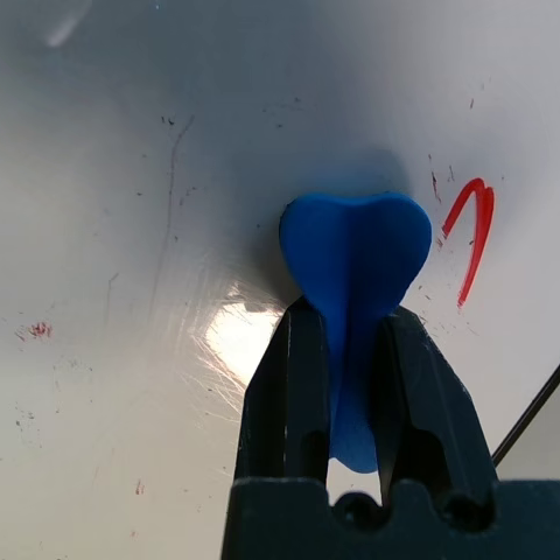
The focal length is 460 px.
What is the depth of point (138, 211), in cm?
11.2
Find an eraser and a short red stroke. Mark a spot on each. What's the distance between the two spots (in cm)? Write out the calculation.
Eraser: at (355, 264), depth ≈ 10.7 cm
Short red stroke: at (482, 231), depth ≈ 12.6 cm
Difference across the image ≈ 3.8 cm
Depth difference = 12.6 − 10.7 = 1.9 cm
Distance = √(difference across the image² + depth difference²) = √(3.8² + 1.9²) = 4.2 cm
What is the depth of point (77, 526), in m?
0.16
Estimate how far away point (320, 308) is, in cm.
10.7
